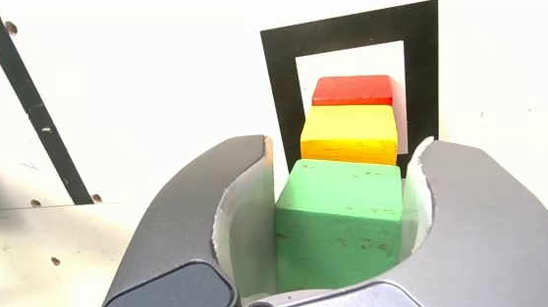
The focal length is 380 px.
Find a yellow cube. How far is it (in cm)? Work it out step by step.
Pixel: (359, 134)
Opposite edges: (301, 134), (397, 134)
Size in pixels = 397 − 301 = 96 px
Physical size ≈ 4.0 cm
Distance = focal length × physical size ÷ size in pixels = 380 × 4.0 ÷ 96 = 15.8 cm
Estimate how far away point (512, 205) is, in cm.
7.5
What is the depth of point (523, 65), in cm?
20.7
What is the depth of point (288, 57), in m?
0.229
